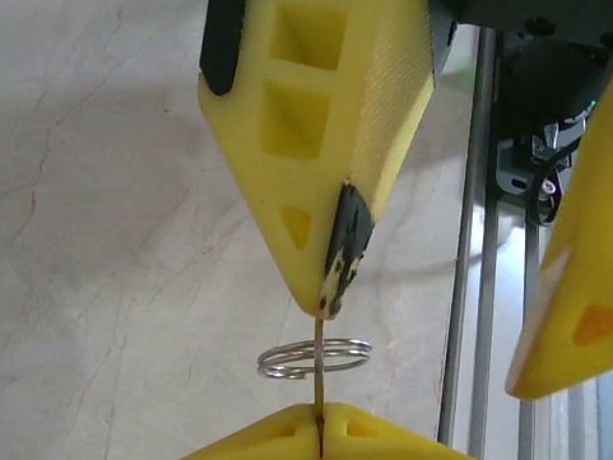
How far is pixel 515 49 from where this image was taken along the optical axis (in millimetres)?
374

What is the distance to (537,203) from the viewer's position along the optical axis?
328 millimetres

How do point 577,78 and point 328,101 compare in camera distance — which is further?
point 577,78

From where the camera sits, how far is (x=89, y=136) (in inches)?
11.18

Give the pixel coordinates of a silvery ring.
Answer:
(315,356)

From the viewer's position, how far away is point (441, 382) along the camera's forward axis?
269 millimetres

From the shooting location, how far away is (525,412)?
0.273 metres

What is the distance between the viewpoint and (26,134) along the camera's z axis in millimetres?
276

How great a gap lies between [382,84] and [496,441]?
0.826 ft

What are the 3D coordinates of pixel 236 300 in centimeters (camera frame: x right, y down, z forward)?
(-3.7, 3.7, 26.4)

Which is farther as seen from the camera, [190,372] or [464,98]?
[464,98]

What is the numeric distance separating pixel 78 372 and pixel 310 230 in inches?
8.08

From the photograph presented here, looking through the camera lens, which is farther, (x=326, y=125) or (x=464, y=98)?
(x=464, y=98)

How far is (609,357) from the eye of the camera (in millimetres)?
59

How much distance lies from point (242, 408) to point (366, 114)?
0.206 m

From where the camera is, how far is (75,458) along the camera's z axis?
21.8 centimetres

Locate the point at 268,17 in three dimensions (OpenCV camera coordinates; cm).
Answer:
(-0.5, -2.9, 7.0)

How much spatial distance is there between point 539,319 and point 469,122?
0.315 meters
